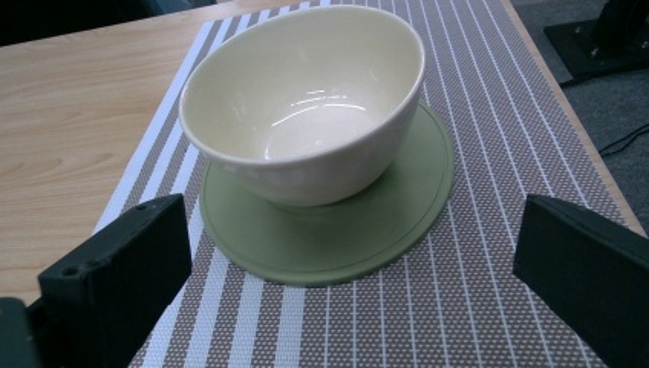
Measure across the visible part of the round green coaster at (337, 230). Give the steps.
Real span ≈ 14.0 cm
Edges: (214, 241), (453, 174)
Span in the image = √((453 - 214)² + (241 - 174)²) = 248 px
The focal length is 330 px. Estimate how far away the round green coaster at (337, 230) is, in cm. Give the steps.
Distance = focal length · real span / span in the image = 330 · 14.0 / 248 = 18.6 cm
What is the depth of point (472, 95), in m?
0.225
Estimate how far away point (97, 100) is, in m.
0.328
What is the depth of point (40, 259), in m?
0.218
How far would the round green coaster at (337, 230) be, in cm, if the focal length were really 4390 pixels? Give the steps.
Distance = focal length · real span / span in the image = 4390 · 14.0 / 248 = 247.8 cm
